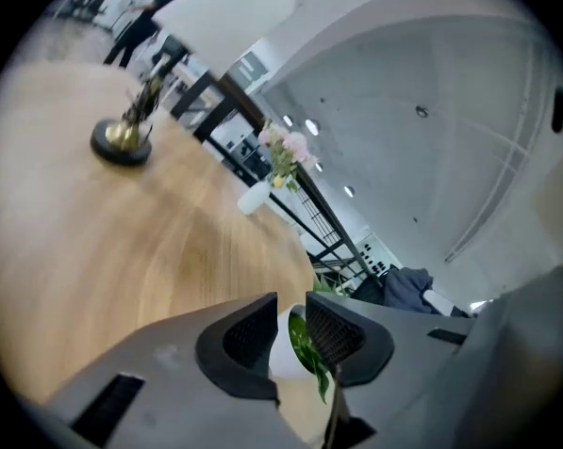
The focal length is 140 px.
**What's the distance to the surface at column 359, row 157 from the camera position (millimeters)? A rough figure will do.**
4362

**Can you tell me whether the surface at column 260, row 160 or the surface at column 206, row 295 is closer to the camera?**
surface at column 206, row 295

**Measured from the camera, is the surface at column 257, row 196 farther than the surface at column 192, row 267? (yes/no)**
Yes

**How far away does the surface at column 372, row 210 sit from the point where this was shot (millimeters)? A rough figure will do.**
5054

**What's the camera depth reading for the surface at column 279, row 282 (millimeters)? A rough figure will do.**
381

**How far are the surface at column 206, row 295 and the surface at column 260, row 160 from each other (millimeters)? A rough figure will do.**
7932

